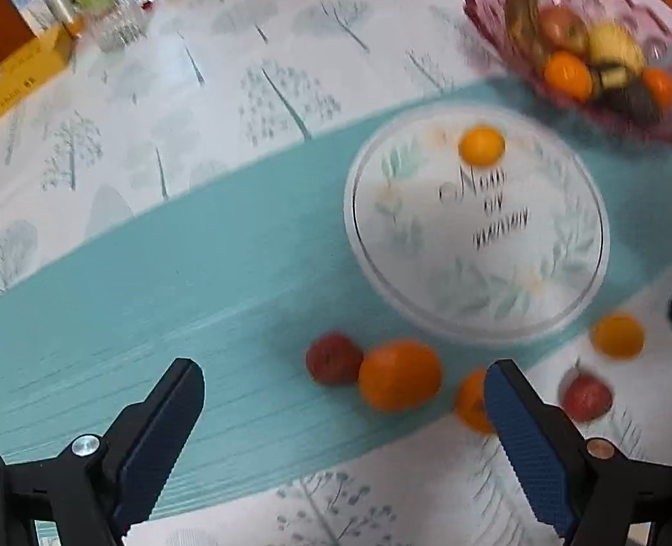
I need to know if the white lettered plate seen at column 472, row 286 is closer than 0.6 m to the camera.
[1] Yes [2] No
[1] Yes
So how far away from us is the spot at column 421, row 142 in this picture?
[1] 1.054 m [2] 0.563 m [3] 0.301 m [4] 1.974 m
[3] 0.301 m
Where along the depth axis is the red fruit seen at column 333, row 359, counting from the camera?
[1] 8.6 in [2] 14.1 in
[1] 8.6 in
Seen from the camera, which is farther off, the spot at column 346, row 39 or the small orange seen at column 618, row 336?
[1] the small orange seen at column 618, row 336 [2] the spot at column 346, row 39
[2] the spot at column 346, row 39
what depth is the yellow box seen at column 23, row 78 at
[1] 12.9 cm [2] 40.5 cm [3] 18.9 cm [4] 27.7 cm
[2] 40.5 cm
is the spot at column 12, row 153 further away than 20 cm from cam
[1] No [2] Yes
[2] Yes
